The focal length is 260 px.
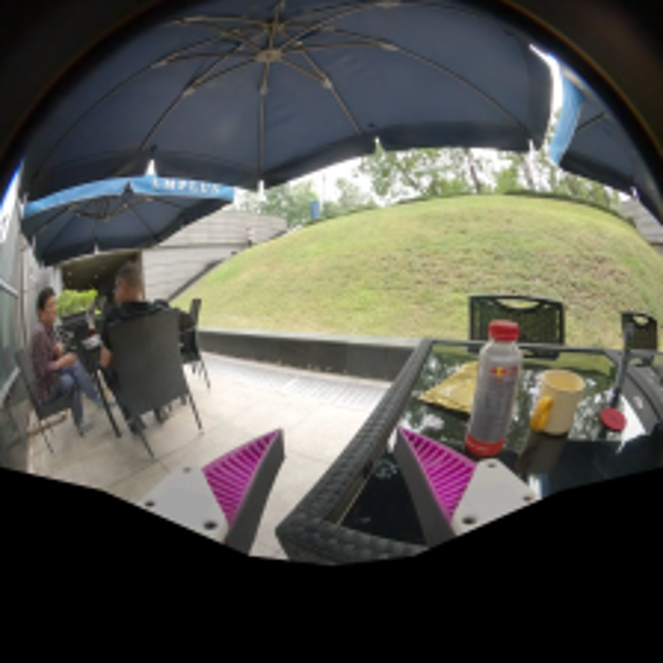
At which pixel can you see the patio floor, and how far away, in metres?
(238,415), 1.756 metres

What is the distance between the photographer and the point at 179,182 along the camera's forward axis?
1.693 meters

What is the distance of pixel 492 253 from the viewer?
3.249m

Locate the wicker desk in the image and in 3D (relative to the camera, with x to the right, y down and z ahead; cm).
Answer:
(350, 480), at (2.2, 17.8, 27.0)

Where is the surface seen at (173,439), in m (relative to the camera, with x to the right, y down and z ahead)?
(-1.063, 0.727, 1.375)

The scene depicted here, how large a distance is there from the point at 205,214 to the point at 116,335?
2.140 m

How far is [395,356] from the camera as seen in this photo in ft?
6.924

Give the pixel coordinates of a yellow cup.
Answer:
(557, 401)

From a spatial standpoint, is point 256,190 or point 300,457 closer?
point 300,457

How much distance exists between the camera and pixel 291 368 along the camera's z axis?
8.833 feet

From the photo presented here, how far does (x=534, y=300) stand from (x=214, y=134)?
2.323 m

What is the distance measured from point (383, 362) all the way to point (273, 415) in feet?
3.311

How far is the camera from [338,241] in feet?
16.279

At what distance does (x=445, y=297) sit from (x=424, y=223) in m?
2.146

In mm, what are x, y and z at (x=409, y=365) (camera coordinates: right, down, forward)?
(195, 86, 625)

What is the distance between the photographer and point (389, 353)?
213.1 centimetres

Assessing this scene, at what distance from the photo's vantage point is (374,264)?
157.31 inches

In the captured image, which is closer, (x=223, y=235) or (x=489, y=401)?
(x=489, y=401)

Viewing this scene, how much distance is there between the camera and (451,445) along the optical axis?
31.6cm

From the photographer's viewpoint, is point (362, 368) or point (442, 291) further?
point (442, 291)
